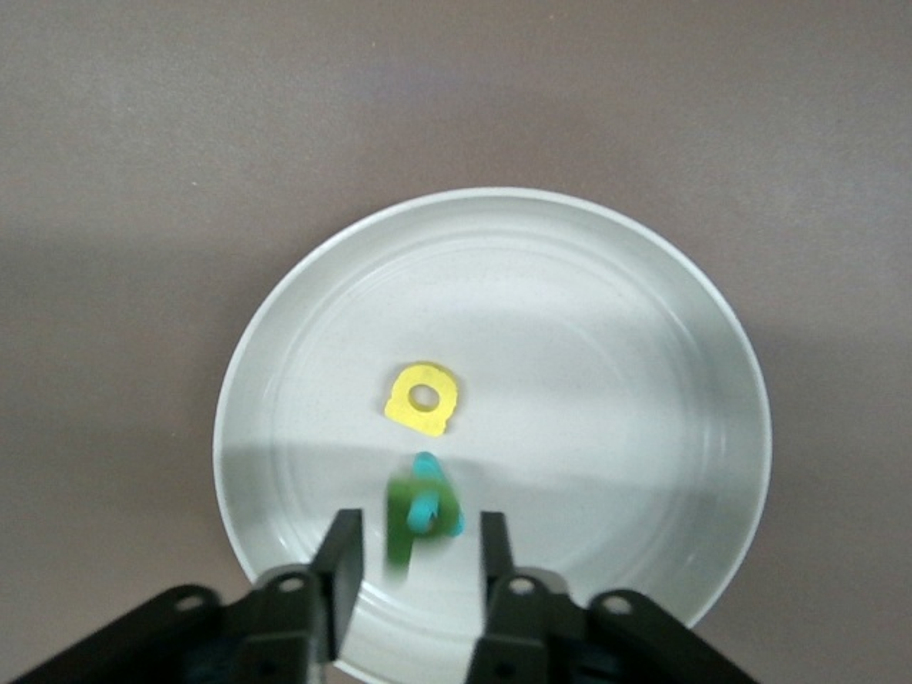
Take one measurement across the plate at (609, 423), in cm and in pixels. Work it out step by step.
True size ≈ 19.6 cm
Edge pixels: (218, 495), (756, 360)
Size in the image = √((756 − 218)² + (495 − 360)²) = 555 px
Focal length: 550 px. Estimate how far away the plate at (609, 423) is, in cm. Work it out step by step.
Depth = focal length × true size / size in the image = 550 × 19.6 / 555 = 19.4 cm
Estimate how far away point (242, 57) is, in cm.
19.2
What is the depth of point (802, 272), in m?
0.209
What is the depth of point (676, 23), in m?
0.191
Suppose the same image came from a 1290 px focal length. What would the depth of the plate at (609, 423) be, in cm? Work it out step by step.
Depth = focal length × true size / size in the image = 1290 × 19.6 / 555 = 45.6 cm
